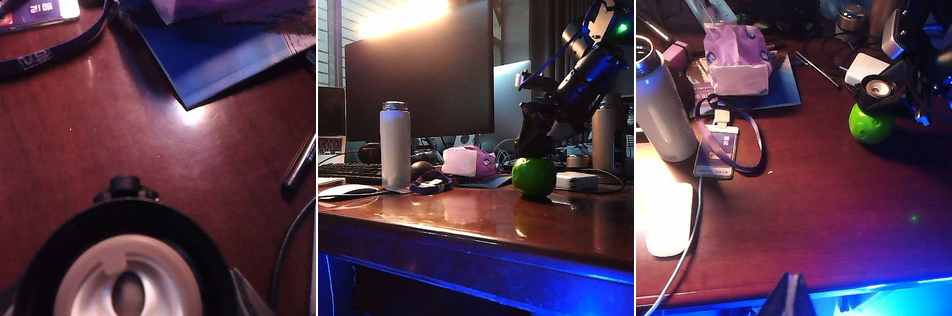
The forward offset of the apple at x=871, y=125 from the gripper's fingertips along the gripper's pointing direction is 40.3cm.
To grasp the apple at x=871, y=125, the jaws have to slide right.
